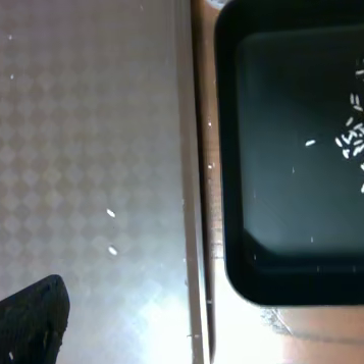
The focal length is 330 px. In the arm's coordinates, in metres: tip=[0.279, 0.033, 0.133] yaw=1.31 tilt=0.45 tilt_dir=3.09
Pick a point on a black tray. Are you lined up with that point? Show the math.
Black tray: at (289, 153)
Spot straight below the gripper: (244, 233)
Offset right in the picture ≈ 0.030 m
Offset up in the picture ≈ 0.057 m
Picture right, in the arm's axes = (cos(yaw), sin(yaw)) = (cos(1.31), sin(1.31)) = (0.258, 0.966)
Picture up, in the arm's axes = (-sin(yaw), cos(yaw)) = (-0.966, 0.258)
Move = offset right · picture right + offset up · picture up = 0.030 · (0.258, 0.966) + 0.057 · (-0.966, 0.258) = (-0.047, 0.044) m
New position = tip + move = (0.279, 0.033) + (-0.047, 0.044) = (0.232, 0.077) m
Distance to move = √((-0.047)² + 0.044²) = 0.064 m
Lined up (within 0.02 m)? 0.064 ≥ 0.02, so no
